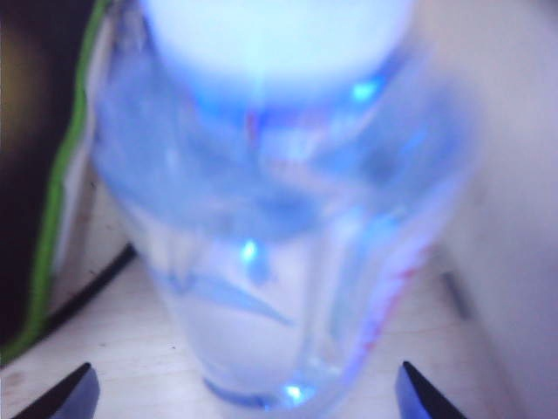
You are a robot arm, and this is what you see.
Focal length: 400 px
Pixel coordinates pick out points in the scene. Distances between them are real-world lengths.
Give an estimate of the distance between pixel (447, 147) and pixel (103, 388). A rough figure will do. -> approx. 8 in
distance from camera to pixel (191, 365)? A rough figure will do. -> approx. 7 in
How far from pixel (484, 109) is pixel (191, 365)? A rough figure will do. -> approx. 7 in
What is the depth value of pixel (103, 388)? A rough figure will do. -> approx. 7 in
Could you work out the distance between pixel (535, 171) and pixel (462, 155)? A rough figure will do. -> approx. 2 in
Is it pixel (535, 171) or pixel (462, 155) that's closer to the camera? -> pixel (535, 171)
Report the depth value at pixel (484, 109). A rough figure will do. -> approx. 7 in
Tell me the distance from the camera to pixel (146, 363). A rough figure will do. -> approx. 7 in
